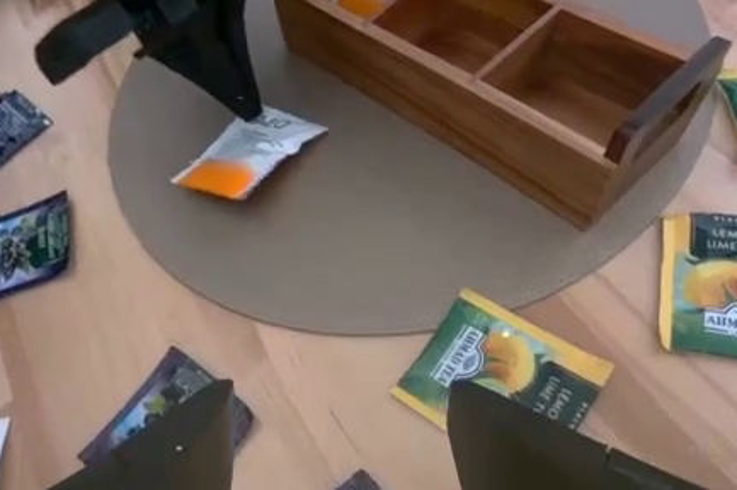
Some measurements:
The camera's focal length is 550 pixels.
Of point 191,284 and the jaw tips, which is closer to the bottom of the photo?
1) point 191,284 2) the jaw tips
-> 2) the jaw tips
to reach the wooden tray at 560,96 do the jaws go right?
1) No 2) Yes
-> 2) Yes
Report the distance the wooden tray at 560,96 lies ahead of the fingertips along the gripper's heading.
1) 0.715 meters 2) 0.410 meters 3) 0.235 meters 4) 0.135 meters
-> 3) 0.235 meters
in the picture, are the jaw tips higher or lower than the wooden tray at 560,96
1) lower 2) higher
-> 1) lower
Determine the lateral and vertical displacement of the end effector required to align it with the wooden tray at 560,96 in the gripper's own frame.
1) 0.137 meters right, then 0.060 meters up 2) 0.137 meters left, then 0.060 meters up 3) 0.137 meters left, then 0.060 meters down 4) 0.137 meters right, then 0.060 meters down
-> 1) 0.137 meters right, then 0.060 meters up
